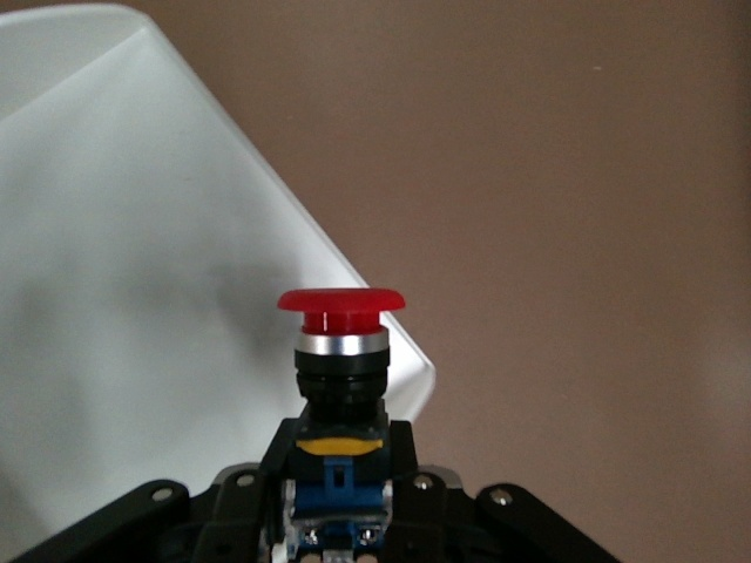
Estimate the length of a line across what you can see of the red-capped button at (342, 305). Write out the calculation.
Real size ≈ 1.3 cm
Edge pixels: (342, 289), (342, 334)
Size in pixels = 334 − 289 = 45 px
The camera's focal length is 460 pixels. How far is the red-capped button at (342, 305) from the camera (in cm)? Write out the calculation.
Distance = focal length × real size / size in pixels = 460 × 1.3 / 45 = 13.3 cm
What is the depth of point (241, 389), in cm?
25.5
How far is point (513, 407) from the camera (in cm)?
29.0
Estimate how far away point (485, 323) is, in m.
0.29
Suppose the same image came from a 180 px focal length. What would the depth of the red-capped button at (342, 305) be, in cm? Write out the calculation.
Distance = focal length × real size / size in pixels = 180 × 1.3 / 45 = 5.2 cm
